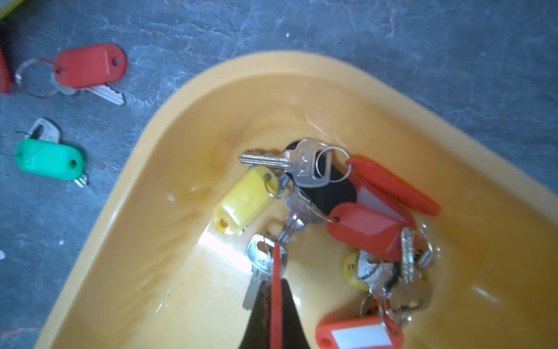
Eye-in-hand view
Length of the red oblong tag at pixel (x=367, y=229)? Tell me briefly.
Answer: 1.5 inches.
